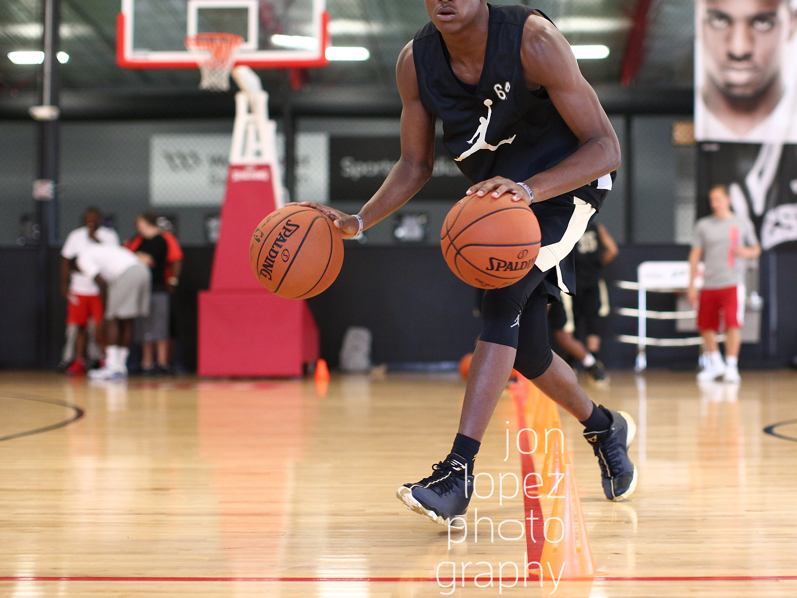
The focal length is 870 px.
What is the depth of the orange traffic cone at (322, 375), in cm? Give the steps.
Endpoints: (321, 358), (321, 396)
Actual size ≈ 33.0 cm
Size in the image = 396 - 358 = 38 px
Distance = focal length × actual size / size in the image = 870 × 33.0 / 38 = 755.5 cm
